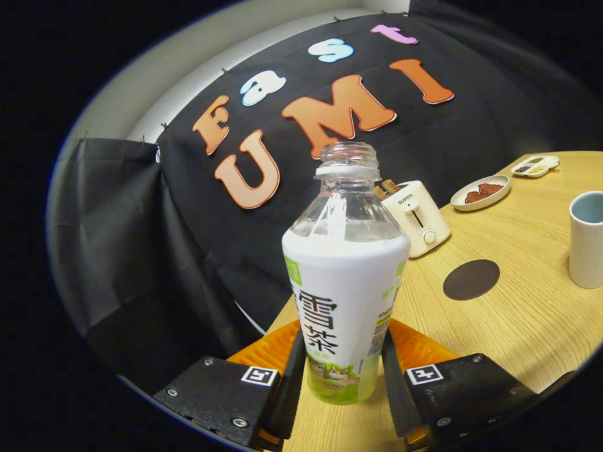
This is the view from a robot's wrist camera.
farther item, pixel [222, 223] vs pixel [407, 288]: Pixel [222, 223]
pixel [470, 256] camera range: 27 cm
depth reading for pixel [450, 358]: 6 cm
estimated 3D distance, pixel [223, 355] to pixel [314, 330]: 82 cm
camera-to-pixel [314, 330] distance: 9 cm
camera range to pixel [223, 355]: 63 cm
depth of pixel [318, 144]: 67 cm
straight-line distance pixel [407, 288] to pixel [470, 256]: 14 cm
